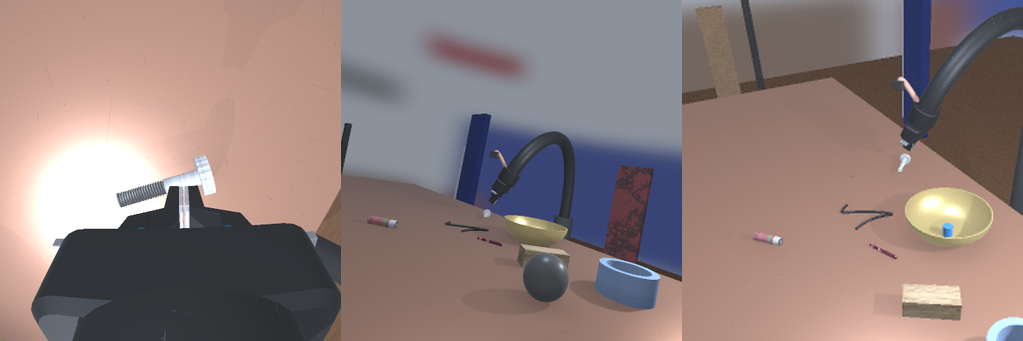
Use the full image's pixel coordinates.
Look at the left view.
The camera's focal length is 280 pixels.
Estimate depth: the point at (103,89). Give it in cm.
Approx. 22.3 centimeters
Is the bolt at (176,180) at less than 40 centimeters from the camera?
Yes
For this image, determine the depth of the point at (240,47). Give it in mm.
Approx. 218 millimeters
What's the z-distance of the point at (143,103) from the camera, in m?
Approx. 0.222 meters
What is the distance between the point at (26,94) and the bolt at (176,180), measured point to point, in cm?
Approx. 15.5 centimeters
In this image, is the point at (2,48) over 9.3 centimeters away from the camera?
Yes
